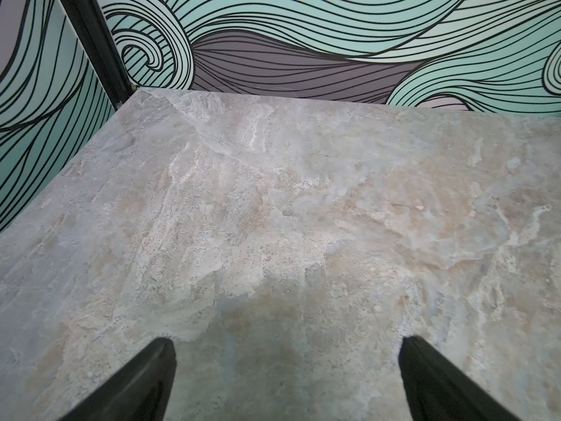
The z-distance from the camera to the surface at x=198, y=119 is 0.34 m.
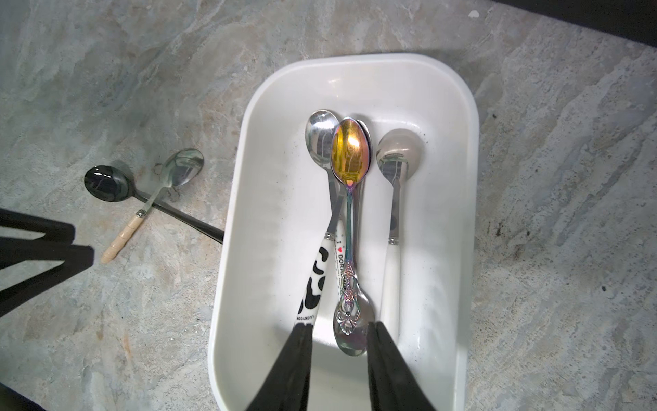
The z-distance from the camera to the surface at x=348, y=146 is 0.20 m.
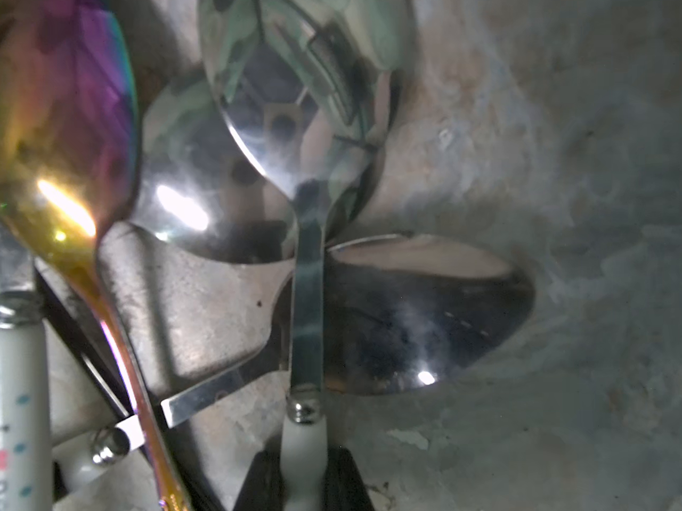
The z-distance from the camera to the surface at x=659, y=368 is 0.10 m.
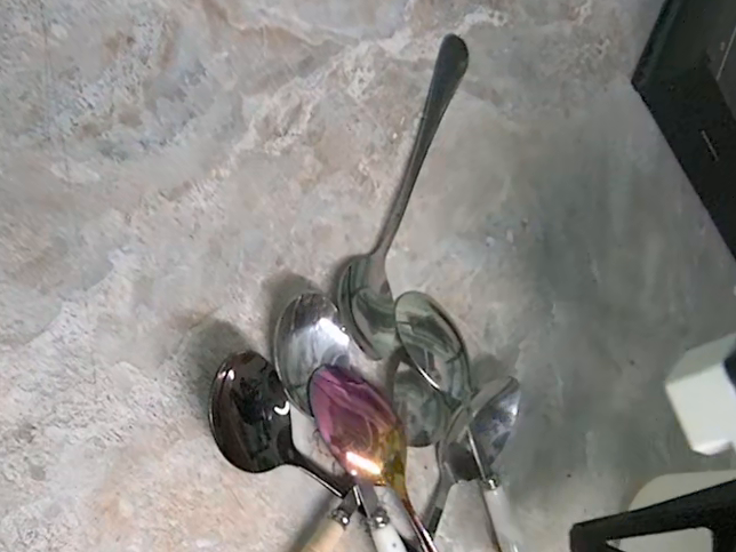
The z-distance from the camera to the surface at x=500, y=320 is 0.40 m.
